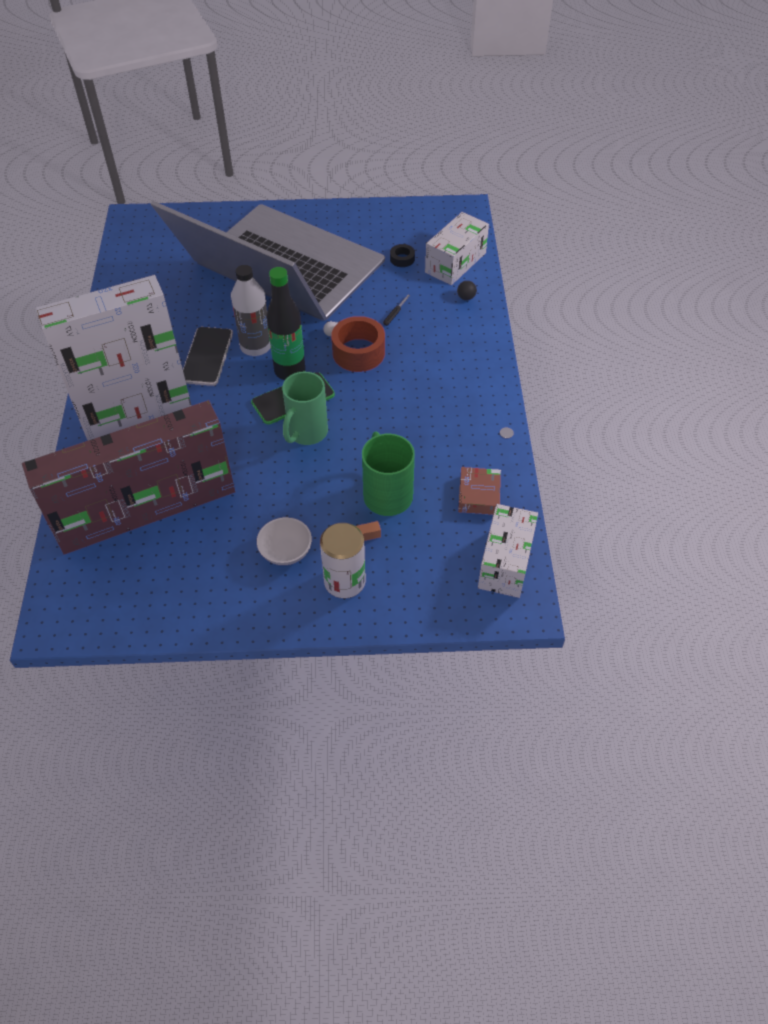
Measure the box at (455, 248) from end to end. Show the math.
Actual size ≈ 15.2 cm
Edge pixels: (429, 273), (483, 222)
Size in the image = √((483 − 429)² + (273 − 222)²) = 74 px
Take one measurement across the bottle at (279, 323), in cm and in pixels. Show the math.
Actual size ≈ 5.7 cm
Edge pixels: (268, 325), (300, 320)
Size in the image = √((300 − 268)² + (325 − 320)²) = 32 px
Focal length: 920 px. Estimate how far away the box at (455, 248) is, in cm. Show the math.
Distance from the camera = focal length × actual size ÷ size in the image = 920 × 15.2 ÷ 74 = 189.0 cm
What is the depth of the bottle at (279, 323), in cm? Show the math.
Distance from the camera = focal length × actual size ÷ size in the image = 920 × 5.7 ÷ 32 = 163.9 cm
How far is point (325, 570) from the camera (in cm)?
141.4
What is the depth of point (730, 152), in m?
3.24
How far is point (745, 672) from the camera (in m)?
2.07
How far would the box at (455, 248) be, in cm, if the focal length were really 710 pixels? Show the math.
Distance from the camera = focal length × actual size ÷ size in the image = 710 × 15.2 ÷ 74 = 145.8 cm
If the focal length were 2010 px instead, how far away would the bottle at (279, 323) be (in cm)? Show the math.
Distance from the camera = focal length × actual size ÷ size in the image = 2010 × 5.7 ÷ 32 = 358.0 cm
